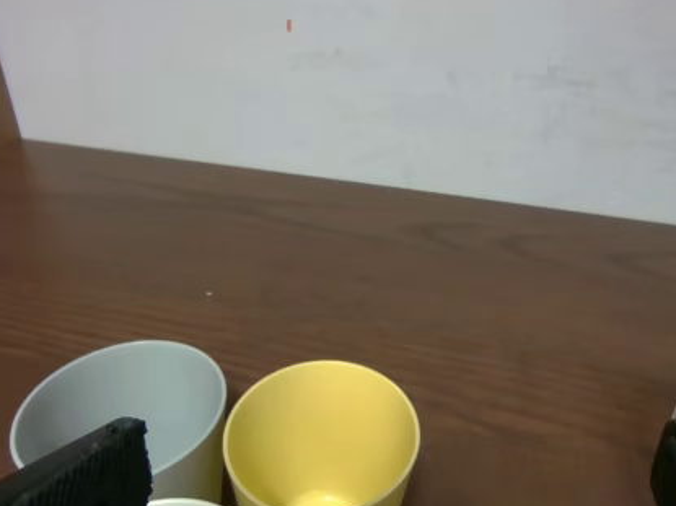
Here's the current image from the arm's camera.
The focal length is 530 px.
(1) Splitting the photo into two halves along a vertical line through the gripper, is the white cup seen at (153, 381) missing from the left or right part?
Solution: right
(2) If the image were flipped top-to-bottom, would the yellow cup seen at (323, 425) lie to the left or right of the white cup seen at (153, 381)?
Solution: right
